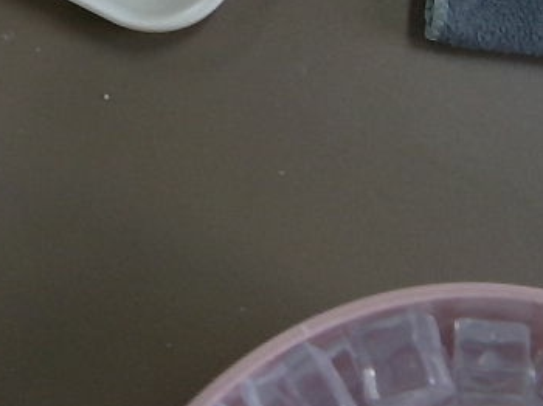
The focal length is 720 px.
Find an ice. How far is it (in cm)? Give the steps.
Location: (492, 360)
Opposite edges: (453, 356), (529, 356)
Apparent span = 529 - 453 = 76 px
Real span: about 2.2 cm
Distance from the camera = focal length * real span / apparent span = 720 * 2.2 / 76 = 20.8 cm
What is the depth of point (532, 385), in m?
0.208
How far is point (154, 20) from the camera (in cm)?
27.9
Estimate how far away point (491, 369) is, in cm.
20.6
